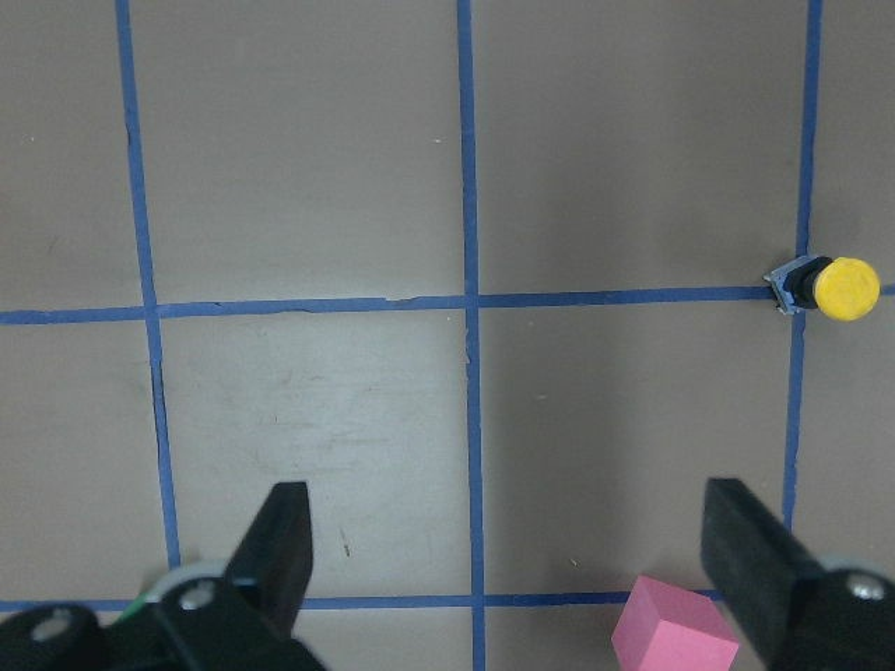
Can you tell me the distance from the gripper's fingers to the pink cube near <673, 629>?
Estimated at 36.7 cm.
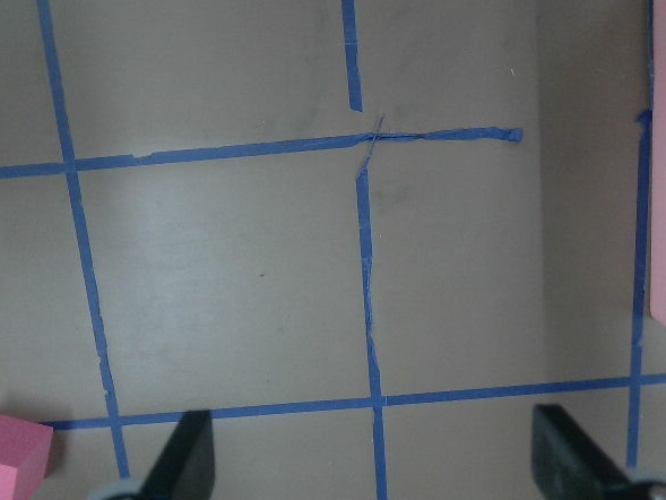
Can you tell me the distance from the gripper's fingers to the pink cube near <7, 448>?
Estimated at 42.6 cm.
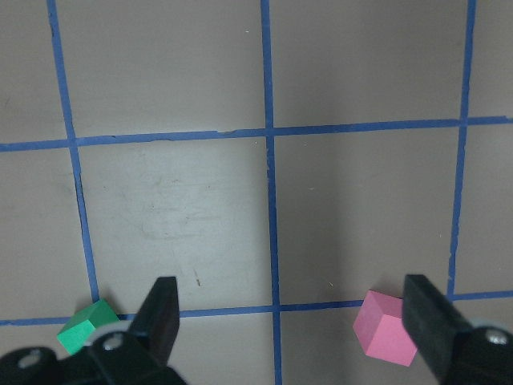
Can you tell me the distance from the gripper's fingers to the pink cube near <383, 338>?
Estimated at 35.7 cm.
